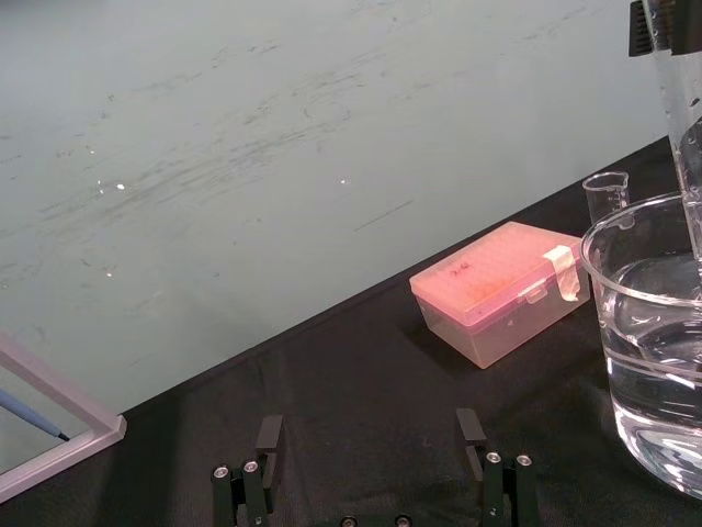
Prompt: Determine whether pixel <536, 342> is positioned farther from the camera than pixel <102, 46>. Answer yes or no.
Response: no

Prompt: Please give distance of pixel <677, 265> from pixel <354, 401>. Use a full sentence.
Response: As the crow flies, pixel <677, 265> to pixel <354, 401> is 0.219 metres.

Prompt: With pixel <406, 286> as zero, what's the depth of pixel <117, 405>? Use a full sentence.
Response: The distance from the camera to pixel <117, 405> minus the distance to pixel <406, 286> comes out to 0.248 metres.

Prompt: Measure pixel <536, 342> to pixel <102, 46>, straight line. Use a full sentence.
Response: A string stretched from pixel <536, 342> to pixel <102, 46> would measure 0.563 metres.

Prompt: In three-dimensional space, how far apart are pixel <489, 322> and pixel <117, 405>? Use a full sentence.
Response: distance from pixel <489, 322> to pixel <117, 405> is roughly 0.641 metres

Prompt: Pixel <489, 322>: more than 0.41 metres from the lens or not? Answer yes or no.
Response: no

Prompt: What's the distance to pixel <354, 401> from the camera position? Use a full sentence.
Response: Seen from the camera, pixel <354, 401> lies at a depth of 0.323 metres.

